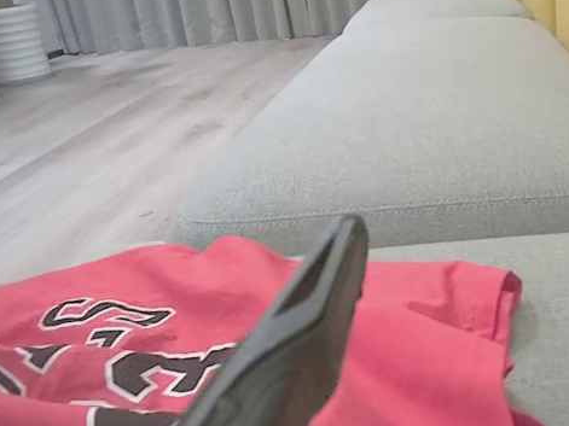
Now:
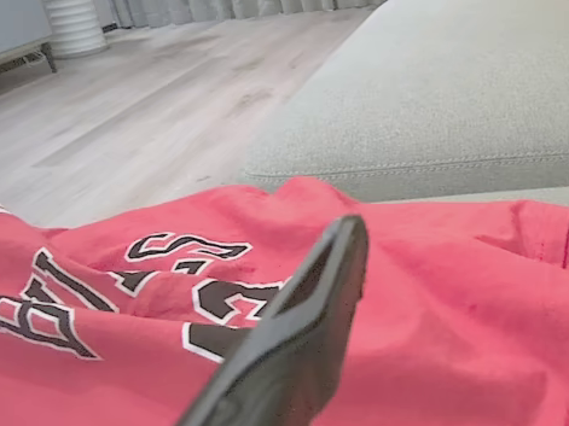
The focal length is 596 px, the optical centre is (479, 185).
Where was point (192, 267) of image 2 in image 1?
[109, 337]
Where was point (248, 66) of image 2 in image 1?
[199, 96]
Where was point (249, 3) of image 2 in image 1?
[202, 30]
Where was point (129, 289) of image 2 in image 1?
[38, 365]
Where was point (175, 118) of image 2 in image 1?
[120, 150]
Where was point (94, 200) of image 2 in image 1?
[30, 238]
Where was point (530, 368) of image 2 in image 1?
out of view
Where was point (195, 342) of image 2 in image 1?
out of view
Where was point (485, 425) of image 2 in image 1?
out of view
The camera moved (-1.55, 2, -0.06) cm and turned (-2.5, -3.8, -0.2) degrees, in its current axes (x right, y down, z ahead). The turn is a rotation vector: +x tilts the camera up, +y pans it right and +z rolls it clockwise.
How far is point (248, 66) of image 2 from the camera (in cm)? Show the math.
In image 1: (199, 96)
Lens distortion: small
Without the rotation = (199, 96) rotated by (2.5, 3.8, 0.2) degrees = (244, 71)
Disparity in y = 71 - 66 = 5 px, too small to triangulate
Depth by eye ≈ 243.1 cm
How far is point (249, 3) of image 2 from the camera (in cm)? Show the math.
In image 1: (202, 30)
Lens distortion: small
Without the rotation = (202, 30) rotated by (2.5, 3.8, 0.2) degrees = (246, 6)
Disparity in x = 246 - 249 = -3 px, too small to triangulate
Depth by eye ≈ 356.7 cm
